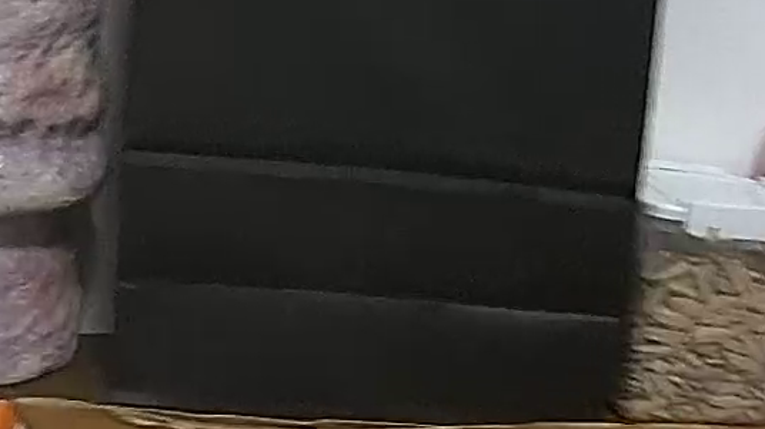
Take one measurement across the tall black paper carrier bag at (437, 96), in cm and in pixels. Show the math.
True size ≈ 25.1 cm
Endpoints: (127, 68), (646, 115)
Apparent size = sqrt((646 - 127)^2 + (115 - 68)^2) = 521 px
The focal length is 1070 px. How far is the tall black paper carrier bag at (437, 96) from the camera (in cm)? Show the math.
Depth = focal length * true size / apparent size = 1070 * 25.1 / 521 = 51.5 cm
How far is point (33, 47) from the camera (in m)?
0.488
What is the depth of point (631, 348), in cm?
54.2
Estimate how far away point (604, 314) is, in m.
0.523
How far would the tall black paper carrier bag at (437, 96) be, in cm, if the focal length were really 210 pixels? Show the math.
Depth = focal length * true size / apparent size = 210 * 25.1 / 521 = 10.1 cm
